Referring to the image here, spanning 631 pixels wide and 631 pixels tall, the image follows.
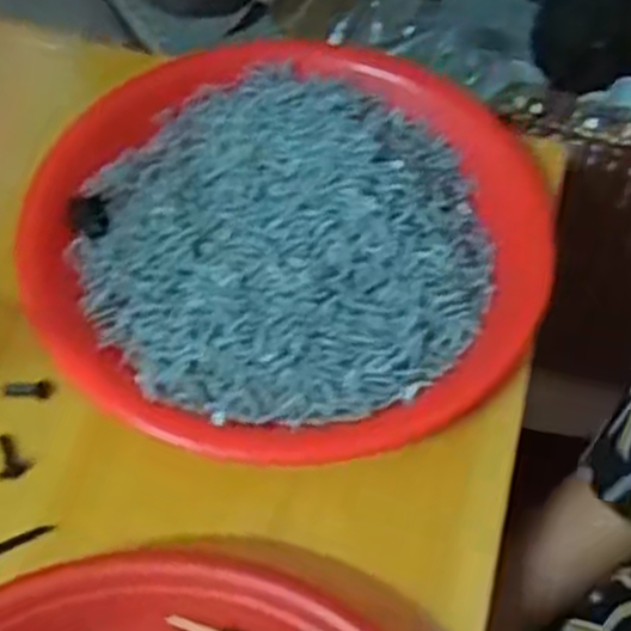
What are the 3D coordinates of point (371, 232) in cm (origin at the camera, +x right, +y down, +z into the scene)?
(2.4, -3.6, 40.6)

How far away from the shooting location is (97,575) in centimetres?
32.9

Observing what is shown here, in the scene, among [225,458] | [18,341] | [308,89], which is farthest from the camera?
[308,89]

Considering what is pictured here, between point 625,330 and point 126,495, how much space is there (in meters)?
0.66

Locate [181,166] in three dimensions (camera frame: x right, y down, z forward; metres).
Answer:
(-0.064, -0.071, 0.447)

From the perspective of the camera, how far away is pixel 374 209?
411 millimetres

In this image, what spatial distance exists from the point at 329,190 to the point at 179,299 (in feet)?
0.27

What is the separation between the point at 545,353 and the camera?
937 mm

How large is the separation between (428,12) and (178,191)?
751mm

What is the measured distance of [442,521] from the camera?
14.54 inches

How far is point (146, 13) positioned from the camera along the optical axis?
3.947 feet

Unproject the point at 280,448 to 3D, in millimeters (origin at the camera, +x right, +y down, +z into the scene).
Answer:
(-13, 50, 358)

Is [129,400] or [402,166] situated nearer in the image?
[129,400]

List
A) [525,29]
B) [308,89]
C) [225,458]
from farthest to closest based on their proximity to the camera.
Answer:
1. [525,29]
2. [308,89]
3. [225,458]

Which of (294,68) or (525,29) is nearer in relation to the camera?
(294,68)

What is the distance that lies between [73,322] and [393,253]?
13.7 centimetres

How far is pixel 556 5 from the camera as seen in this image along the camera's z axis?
3.849 ft

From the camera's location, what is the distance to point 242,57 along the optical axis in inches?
18.81

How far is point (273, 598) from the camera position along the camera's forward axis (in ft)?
1.08

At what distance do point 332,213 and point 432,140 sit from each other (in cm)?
8.1

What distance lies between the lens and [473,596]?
0.37m

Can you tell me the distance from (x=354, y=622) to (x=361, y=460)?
60mm

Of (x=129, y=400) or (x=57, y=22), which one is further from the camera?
(x=57, y=22)
